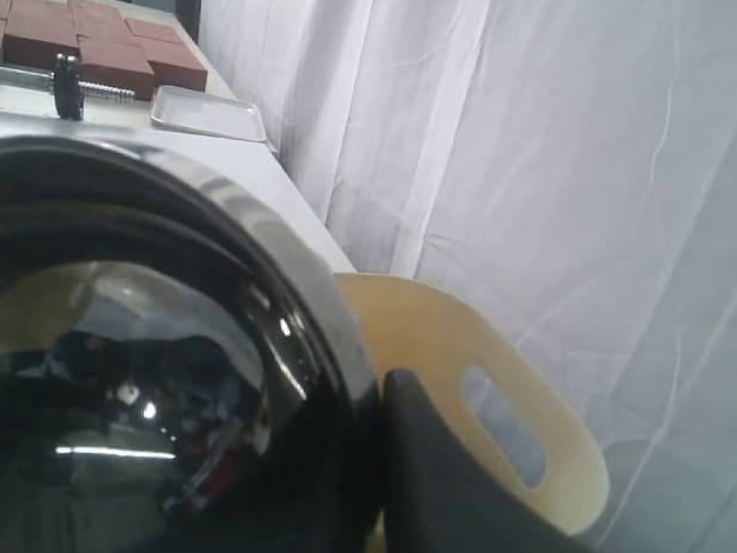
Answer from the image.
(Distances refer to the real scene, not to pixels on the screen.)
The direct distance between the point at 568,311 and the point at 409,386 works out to 398 millimetres.
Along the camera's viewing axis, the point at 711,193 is 360 millimetres out.
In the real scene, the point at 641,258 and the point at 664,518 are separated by 174 millimetres, point to point.
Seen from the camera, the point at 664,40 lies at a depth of 382 millimetres.
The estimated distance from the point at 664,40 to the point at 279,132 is 778 millimetres.
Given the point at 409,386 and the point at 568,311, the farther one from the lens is the point at 568,311.
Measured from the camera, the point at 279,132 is 1062 millimetres away.
